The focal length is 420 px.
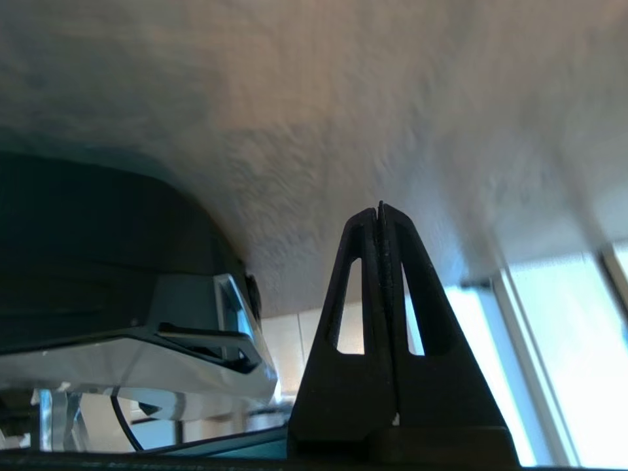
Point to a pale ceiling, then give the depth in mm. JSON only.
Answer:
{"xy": [342, 98], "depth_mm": 437}

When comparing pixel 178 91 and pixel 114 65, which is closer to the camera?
pixel 114 65

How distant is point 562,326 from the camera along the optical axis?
3.107 feet

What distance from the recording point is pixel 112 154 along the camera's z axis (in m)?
0.451

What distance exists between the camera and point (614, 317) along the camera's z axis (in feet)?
3.094

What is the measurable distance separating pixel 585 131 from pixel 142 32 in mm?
573

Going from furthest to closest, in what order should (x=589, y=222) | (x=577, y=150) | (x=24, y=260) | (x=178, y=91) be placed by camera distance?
(x=589, y=222) → (x=577, y=150) → (x=178, y=91) → (x=24, y=260)

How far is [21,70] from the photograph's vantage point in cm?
34.8

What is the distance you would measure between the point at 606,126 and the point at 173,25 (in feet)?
1.888

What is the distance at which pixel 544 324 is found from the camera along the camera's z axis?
953mm

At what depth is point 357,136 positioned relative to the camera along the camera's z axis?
0.497m

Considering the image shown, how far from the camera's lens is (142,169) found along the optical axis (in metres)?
0.482

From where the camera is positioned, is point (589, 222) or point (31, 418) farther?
point (589, 222)

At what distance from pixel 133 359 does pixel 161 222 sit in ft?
0.510

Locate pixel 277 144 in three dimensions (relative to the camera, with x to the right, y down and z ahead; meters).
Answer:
(-0.042, -0.105, 0.483)

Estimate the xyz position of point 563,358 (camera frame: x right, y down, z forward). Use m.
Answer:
(0.574, 0.284, 0.923)

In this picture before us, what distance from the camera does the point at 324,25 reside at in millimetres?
355

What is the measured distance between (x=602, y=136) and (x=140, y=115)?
615 millimetres
